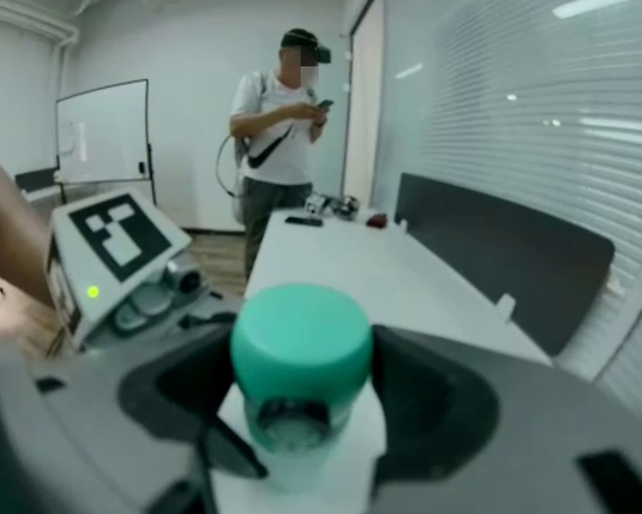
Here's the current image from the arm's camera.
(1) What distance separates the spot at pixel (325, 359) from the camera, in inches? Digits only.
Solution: 2.9
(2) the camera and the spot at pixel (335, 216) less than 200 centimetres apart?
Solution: yes
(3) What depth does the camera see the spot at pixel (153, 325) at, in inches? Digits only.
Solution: 4.1
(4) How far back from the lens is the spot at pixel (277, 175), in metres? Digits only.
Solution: 1.014
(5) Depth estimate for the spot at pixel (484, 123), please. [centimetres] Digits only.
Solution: 46.1
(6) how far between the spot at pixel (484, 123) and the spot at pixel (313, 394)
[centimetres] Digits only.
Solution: 74.9
